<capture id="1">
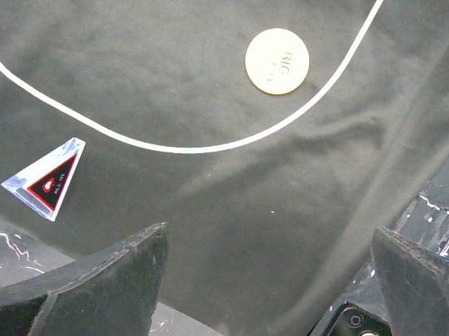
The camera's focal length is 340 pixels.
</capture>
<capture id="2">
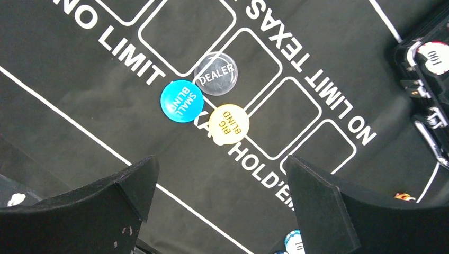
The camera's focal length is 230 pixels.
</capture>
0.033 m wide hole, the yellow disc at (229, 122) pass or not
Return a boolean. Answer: false
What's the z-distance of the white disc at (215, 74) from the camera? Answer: 0.267 m
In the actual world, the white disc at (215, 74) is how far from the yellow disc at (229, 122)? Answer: 0.060 m
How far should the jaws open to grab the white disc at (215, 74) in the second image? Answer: 0.047 m
